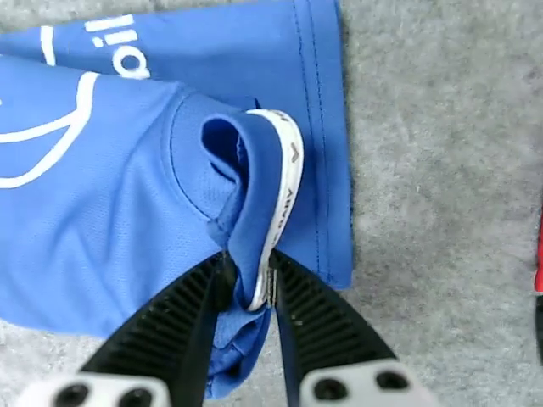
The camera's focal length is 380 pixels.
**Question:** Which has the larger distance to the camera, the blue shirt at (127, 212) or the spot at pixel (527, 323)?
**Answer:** the spot at pixel (527, 323)

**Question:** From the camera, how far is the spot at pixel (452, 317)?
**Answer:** 9.2in

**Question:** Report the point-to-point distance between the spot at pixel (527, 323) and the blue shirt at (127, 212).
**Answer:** 9.6in

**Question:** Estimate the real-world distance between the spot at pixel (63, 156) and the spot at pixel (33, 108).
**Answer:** 0.9in

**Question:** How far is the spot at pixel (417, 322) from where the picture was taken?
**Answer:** 9.3in

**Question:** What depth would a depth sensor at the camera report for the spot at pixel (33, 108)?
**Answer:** 6.5in

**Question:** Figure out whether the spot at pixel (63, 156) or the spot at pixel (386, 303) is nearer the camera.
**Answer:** the spot at pixel (63, 156)

